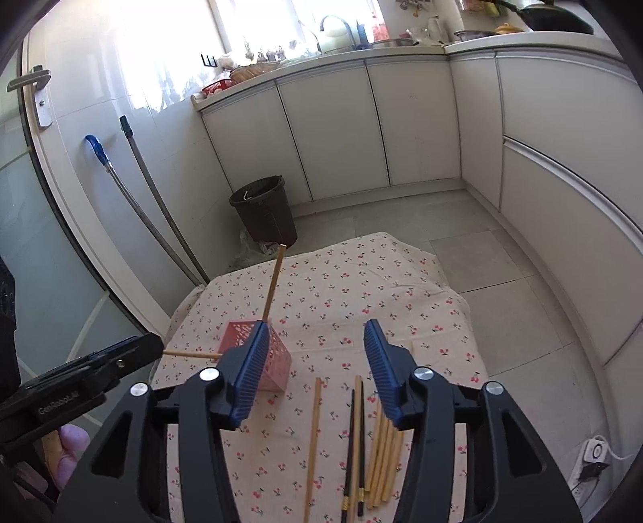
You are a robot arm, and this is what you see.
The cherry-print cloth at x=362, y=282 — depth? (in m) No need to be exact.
Maybe 0.47 m.
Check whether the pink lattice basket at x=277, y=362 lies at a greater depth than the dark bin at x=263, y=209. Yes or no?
No
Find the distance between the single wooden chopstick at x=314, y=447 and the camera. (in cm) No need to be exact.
About 27 cm.
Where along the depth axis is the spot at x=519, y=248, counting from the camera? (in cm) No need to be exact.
I'd estimate 74 cm.
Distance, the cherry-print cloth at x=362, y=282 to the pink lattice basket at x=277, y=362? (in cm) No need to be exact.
Approximately 23 cm.
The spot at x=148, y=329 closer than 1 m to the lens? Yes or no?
Yes
